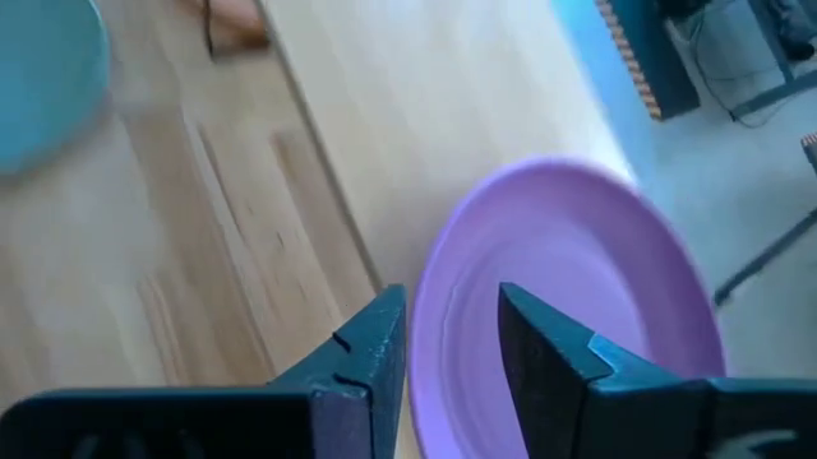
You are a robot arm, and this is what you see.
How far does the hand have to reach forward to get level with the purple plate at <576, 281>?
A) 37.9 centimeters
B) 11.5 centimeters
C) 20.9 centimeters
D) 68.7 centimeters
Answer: B
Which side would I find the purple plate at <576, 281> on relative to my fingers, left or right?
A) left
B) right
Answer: B
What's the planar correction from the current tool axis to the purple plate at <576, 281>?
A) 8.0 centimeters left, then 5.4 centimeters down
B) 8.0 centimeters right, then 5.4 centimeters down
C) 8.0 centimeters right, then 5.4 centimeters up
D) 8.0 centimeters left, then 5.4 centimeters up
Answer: B
